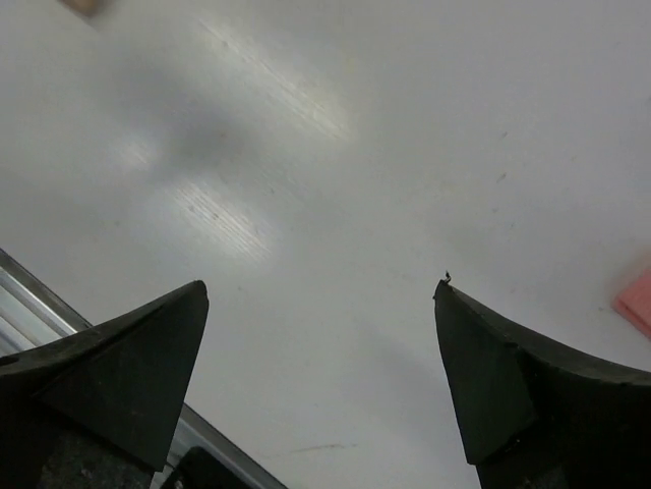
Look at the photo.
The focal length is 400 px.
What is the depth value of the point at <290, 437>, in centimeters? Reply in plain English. Maybe 40.5 cm.
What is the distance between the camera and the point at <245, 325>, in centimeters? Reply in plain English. Approximately 40.2 cm.
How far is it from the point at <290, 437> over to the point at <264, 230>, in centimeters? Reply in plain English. Around 21.1 cm.
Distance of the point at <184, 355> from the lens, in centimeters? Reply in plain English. 12.9 cm.
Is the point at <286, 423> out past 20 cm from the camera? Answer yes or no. yes
